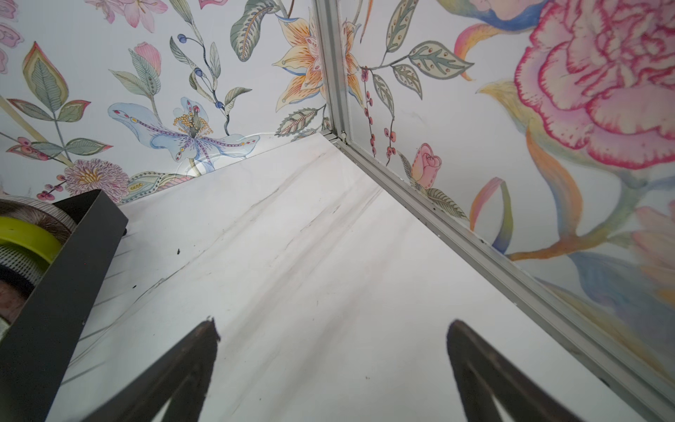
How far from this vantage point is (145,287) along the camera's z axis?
26.1cm

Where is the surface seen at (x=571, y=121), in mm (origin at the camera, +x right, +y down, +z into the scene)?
(181, -55, 176)

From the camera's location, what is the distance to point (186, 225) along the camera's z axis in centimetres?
33.1

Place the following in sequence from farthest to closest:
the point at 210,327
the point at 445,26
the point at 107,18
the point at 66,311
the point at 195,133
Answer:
the point at 195,133 → the point at 107,18 → the point at 445,26 → the point at 66,311 → the point at 210,327

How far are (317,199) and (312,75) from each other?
11.14 inches

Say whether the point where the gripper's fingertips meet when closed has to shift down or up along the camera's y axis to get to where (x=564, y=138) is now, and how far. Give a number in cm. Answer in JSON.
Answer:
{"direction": "up", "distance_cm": 9.6}

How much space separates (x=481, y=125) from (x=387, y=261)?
16.2 cm

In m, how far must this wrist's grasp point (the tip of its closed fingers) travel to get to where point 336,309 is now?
0.120

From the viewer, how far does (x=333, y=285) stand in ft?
0.741

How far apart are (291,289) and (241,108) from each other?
0.370 meters

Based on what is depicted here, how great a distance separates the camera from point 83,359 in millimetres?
211

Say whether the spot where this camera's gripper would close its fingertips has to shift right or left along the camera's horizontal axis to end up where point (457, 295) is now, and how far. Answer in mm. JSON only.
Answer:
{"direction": "right", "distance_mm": 110}

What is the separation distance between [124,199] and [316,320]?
466 millimetres

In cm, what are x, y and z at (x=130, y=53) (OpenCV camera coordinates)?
(-30.8, -21.5, 36.7)

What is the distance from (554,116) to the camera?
0.185m

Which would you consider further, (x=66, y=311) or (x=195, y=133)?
(x=195, y=133)

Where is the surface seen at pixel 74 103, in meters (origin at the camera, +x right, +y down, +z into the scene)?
(-0.399, -0.143, 0.370)

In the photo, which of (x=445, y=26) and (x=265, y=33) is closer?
(x=445, y=26)

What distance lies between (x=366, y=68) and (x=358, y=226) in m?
0.265

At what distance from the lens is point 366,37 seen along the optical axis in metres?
0.364

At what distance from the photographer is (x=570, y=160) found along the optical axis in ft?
0.607

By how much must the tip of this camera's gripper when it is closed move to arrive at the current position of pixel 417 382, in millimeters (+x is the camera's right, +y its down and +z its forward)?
(62, 65, 66)

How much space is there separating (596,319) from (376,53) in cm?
37.7

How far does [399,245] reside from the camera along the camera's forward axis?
0.246 m

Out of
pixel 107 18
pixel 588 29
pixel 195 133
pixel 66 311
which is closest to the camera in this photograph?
pixel 588 29

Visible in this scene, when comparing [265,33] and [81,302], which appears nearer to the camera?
[81,302]

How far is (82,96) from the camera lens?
1.214 feet
